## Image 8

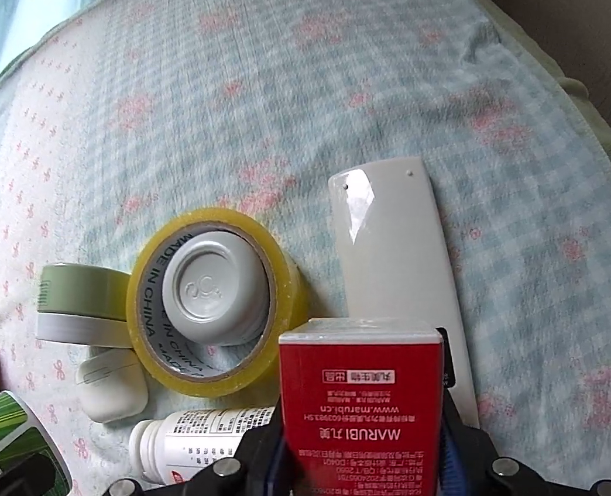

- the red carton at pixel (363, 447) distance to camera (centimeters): 8.1
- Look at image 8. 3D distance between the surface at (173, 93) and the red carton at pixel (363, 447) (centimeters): 35.9
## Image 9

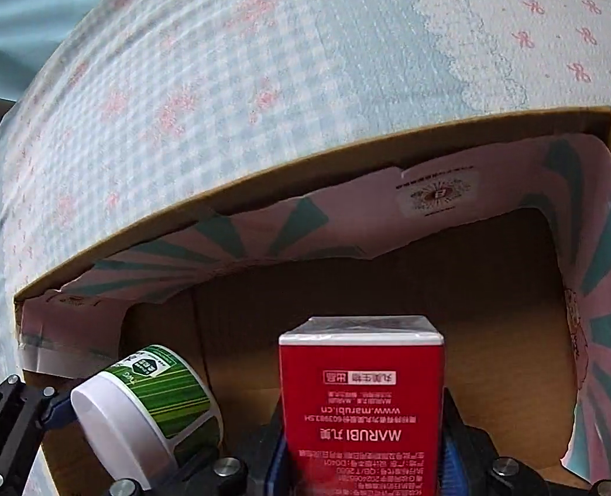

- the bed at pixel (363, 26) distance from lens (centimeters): 21.5
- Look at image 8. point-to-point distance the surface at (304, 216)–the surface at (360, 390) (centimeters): 18.1
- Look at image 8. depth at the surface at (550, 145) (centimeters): 23.1
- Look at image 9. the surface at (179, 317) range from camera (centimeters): 23.6
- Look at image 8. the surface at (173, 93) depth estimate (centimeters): 32.7
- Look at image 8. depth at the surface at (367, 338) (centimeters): 8.5
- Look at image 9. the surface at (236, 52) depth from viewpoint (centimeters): 25.5
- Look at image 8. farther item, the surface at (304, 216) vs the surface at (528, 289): surface at (304, 216)
